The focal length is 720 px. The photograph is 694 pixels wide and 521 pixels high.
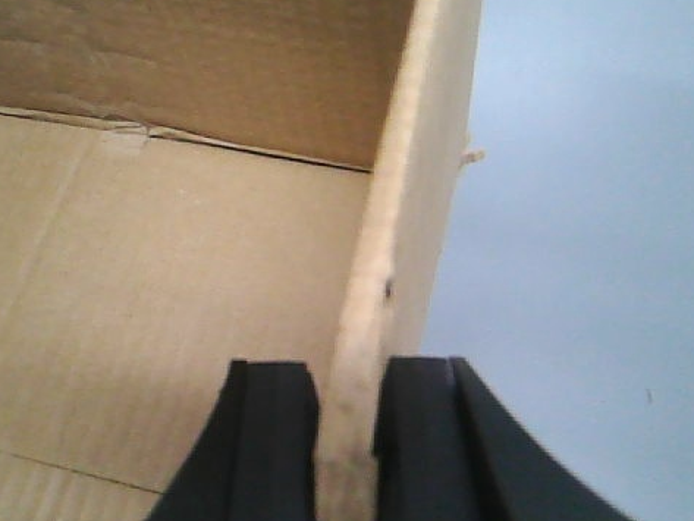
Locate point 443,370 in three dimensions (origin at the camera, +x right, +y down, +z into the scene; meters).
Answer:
(0.013, 0.015, 0.103)

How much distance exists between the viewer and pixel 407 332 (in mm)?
149

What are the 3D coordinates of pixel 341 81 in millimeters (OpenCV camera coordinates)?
(-2, -68, 271)

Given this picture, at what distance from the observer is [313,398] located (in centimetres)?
9.9

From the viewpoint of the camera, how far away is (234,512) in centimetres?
8.0

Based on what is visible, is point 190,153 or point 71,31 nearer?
point 71,31

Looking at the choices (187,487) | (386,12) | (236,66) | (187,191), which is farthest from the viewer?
(187,191)

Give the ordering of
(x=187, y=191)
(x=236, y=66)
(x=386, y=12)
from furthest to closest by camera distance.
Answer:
(x=187, y=191), (x=236, y=66), (x=386, y=12)

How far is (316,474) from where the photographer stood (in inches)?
3.44

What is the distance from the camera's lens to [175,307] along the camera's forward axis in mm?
306

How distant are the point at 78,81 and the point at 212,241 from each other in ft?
0.295

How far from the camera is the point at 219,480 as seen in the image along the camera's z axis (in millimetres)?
85

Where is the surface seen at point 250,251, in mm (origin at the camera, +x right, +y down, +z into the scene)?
(-42, -4, 314)

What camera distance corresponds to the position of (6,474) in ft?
0.938

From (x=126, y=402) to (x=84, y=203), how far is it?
0.312 feet

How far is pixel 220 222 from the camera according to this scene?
0.320 metres

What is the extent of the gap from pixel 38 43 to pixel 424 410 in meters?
0.260

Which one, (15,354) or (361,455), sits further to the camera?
(15,354)

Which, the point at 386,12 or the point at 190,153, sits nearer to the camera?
the point at 386,12

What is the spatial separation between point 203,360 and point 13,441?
0.258 feet

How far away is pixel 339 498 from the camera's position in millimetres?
89

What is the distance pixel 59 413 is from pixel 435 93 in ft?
0.736
